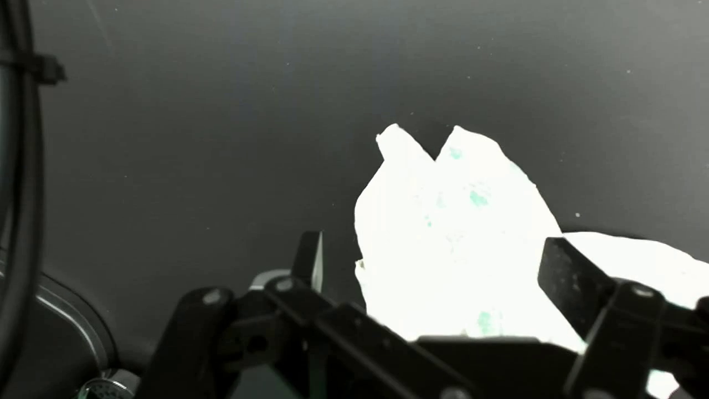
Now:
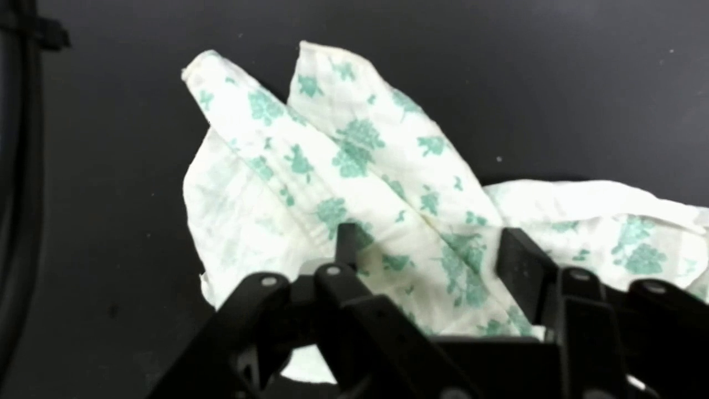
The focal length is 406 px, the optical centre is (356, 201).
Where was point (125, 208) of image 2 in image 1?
[312, 211]
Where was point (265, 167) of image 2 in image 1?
[416, 199]
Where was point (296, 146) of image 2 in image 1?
[438, 189]
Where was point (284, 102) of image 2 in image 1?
[434, 160]
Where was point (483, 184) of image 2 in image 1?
[562, 231]
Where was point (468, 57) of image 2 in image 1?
[564, 144]
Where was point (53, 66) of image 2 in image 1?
[288, 118]
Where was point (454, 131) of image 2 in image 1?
[546, 192]
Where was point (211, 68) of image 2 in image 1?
[390, 133]
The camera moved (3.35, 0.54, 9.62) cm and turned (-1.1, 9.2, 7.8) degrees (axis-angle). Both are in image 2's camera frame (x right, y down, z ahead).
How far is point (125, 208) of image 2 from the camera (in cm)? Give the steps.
Same point in image 1: (312, 211)
Lens distortion: small
Corrected for the turn = (312, 211) rotated by (1.1, -9.2, -7.8) degrees = (246, 214)
Parallax in x = 246 − 125 = 121 px
Pixels from centre = 246 − 356 = -110 px
Depth = (focal length × move right − pixels from centre × move ahead) ÷ parallax = (406 × 3.35 − (-110) × 9.62) ÷ 121 = (1360.1 − (-1058.2)) ÷ 121 = 2418.3 ÷ 121 = 20.0 cm
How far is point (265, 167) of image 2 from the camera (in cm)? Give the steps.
Same point in image 1: (416, 199)
Lens distortion: small
Corrected for the turn = (416, 199) rotated by (1.1, -9.2, -7.8) degrees = (349, 188)
Parallax in x = 349 − 265 = 84 px
Pixels from centre = 349 − 356 = -7 px
Depth = (focal length × move right − pixels from centre × move ahead) ÷ parallax = (406 × 3.35 − (-7) × 9.62) ÷ 84 = (1360.1 − (-67.34)) ÷ 84 = 1427.44 ÷ 84 = 17.0 cm
